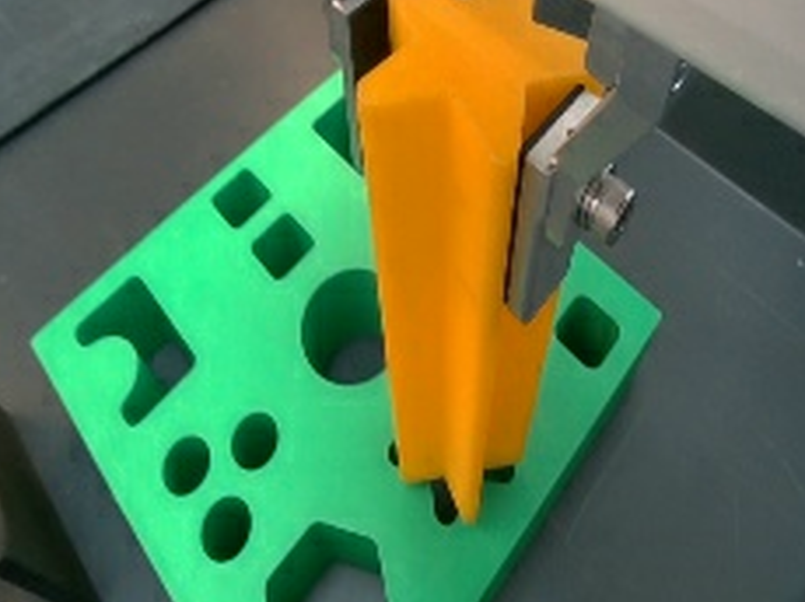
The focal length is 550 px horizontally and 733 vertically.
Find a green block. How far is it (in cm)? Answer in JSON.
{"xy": [197, 372], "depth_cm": 26.9}
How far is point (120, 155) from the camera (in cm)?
40.2
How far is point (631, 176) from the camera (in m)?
0.38
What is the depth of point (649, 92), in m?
0.10
